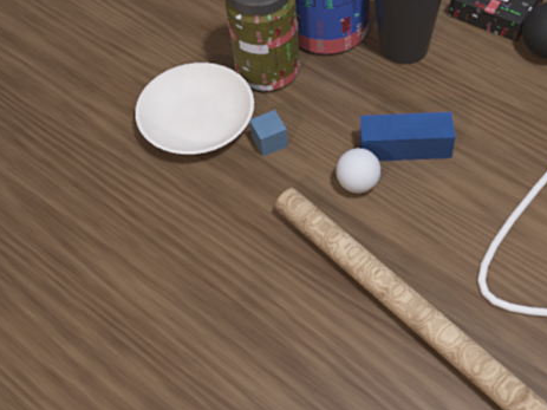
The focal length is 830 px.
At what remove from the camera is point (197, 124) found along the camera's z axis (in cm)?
80.0

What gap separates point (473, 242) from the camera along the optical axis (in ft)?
2.330

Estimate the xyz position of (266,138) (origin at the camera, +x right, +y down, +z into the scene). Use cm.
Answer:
(-0.7, -6.1, 75.9)

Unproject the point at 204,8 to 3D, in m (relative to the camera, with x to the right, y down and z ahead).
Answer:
(-0.074, -0.213, 0.895)

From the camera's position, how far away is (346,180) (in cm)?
72.3

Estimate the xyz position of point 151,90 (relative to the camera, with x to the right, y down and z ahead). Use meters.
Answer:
(-0.119, -0.112, 0.810)

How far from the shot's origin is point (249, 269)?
2.338 feet

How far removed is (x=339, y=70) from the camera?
832 mm

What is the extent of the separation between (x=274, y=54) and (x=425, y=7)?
14.8 cm

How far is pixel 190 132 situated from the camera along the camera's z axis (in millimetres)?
795

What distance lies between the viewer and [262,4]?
2.381 feet

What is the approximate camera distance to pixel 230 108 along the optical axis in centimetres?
80.8

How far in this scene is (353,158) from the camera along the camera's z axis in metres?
0.720
